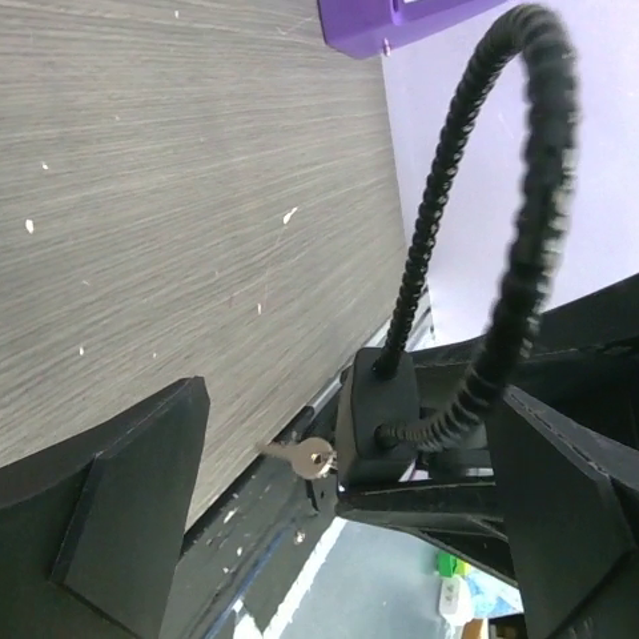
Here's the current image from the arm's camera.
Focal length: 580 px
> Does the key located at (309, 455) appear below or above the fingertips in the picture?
Below
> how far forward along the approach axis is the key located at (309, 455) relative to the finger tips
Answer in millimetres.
101 millimetres
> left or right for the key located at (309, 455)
Left
